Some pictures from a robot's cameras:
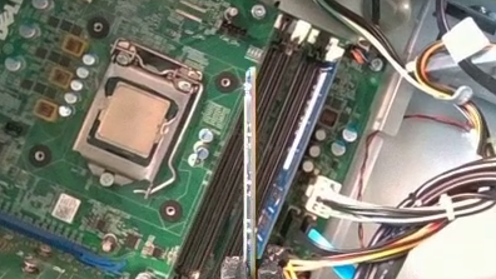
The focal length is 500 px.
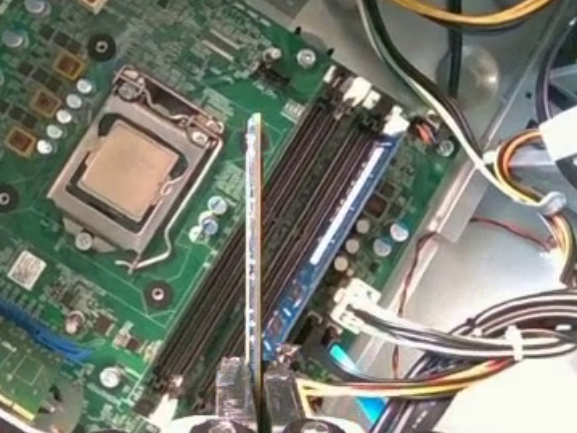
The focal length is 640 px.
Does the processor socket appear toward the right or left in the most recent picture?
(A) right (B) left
B
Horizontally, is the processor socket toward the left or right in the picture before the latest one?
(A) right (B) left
B
